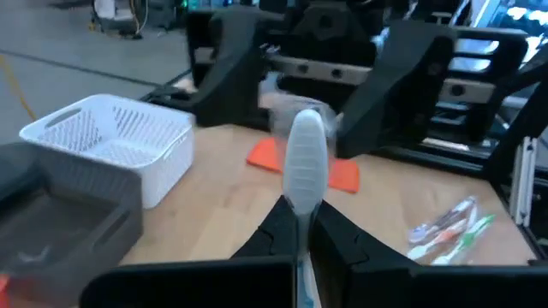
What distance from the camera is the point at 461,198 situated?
1.596 feet

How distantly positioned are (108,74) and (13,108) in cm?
87.3

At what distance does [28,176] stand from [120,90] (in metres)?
2.490

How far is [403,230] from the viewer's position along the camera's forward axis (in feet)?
1.341

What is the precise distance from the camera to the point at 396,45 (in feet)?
0.387

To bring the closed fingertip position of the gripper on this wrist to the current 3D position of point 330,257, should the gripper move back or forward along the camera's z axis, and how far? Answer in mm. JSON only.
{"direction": "back", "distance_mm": 38}

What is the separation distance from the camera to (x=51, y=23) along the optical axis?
3875 mm

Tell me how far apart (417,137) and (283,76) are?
8.4 cm

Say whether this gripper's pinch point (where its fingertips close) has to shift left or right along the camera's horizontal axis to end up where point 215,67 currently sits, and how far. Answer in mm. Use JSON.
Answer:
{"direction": "left", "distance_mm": 37}

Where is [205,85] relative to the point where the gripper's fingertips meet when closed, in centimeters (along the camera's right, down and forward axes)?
(-3.9, -4.8, 0.3)

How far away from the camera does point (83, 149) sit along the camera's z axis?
451 mm

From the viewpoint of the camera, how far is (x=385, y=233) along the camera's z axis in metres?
0.401

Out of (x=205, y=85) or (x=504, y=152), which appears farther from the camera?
(x=504, y=152)

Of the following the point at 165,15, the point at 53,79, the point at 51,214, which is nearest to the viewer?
the point at 51,214

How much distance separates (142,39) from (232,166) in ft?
13.196

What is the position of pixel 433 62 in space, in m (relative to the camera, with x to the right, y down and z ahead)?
(0.070, -0.042, 0.123)

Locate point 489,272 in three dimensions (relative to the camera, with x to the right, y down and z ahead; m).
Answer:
(0.027, 0.015, 0.035)

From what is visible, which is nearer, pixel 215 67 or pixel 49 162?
pixel 215 67

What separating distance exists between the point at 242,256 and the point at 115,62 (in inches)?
142.88

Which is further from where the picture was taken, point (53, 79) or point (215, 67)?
point (53, 79)

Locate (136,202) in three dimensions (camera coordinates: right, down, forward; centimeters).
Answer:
(-16.0, 5.2, 31.6)

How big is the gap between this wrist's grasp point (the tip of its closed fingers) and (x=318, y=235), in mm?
28

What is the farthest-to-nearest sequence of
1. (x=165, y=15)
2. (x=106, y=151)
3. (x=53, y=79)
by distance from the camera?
(x=165, y=15) > (x=53, y=79) > (x=106, y=151)

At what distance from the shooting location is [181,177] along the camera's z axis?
0.448 meters

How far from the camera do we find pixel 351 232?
7.4 centimetres

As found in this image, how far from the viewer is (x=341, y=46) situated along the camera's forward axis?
154 mm

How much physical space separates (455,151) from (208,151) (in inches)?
19.72
